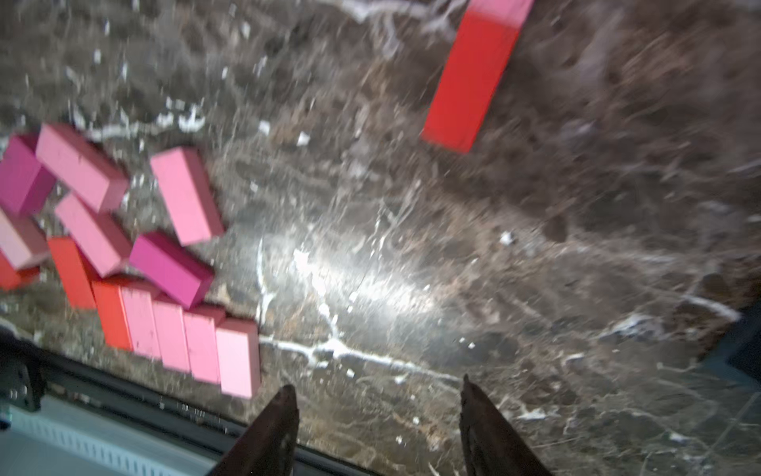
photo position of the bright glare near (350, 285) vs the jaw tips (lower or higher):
higher
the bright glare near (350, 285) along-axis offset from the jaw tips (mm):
108
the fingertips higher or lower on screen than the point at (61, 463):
higher
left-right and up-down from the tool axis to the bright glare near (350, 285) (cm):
2.2 to the left, then 3.0 down
